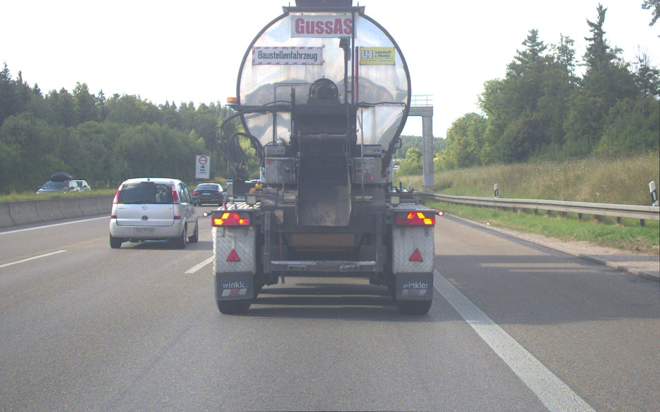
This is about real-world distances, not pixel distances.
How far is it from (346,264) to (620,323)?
3026 mm

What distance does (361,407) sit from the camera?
786cm

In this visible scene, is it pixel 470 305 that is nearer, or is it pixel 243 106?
pixel 243 106

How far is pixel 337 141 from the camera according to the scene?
1298cm

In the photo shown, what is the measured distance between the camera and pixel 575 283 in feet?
57.3

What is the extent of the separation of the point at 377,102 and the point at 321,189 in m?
1.21

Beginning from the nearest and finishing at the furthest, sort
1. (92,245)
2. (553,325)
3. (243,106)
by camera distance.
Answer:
(553,325) < (243,106) < (92,245)

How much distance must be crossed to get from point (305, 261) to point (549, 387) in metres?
6.06

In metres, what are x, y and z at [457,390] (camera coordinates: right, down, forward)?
(0.95, 1.38, 8.66)

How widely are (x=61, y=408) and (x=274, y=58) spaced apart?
6279mm

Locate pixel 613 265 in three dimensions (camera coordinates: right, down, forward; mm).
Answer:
(5242, 1167, 21608)

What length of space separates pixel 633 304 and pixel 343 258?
3.62 meters

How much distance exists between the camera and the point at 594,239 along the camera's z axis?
28.5m

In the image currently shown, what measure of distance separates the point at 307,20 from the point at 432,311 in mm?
3533

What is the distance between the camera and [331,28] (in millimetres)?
13175

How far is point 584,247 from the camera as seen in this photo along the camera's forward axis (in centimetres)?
2676

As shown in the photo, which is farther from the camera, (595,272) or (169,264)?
(169,264)

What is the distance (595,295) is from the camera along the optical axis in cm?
1570

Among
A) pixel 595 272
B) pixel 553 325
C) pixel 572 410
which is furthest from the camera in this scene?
pixel 595 272

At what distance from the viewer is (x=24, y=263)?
21.4m

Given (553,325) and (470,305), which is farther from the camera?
(470,305)

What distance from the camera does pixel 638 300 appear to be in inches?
593

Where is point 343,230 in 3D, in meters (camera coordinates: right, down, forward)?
(0.17, 0.30, 12.60)
